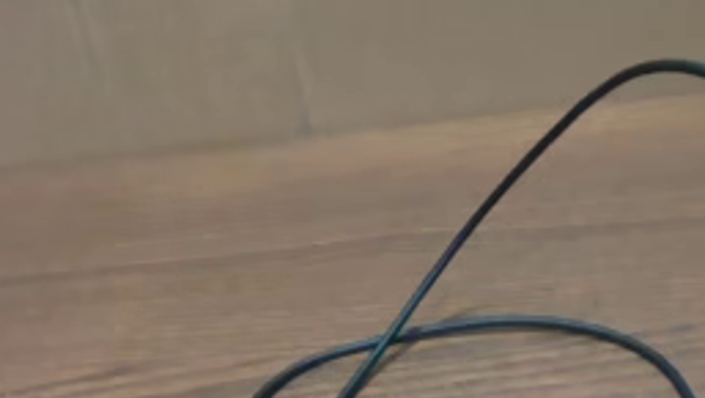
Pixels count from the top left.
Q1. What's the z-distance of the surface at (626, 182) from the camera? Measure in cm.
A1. 50.0

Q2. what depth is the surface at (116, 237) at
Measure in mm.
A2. 576

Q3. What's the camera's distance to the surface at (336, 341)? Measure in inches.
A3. 17.0

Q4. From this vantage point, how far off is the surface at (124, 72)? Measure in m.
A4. 0.667

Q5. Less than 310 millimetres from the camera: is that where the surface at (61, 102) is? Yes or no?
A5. No

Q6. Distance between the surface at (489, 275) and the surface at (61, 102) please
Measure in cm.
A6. 38.7

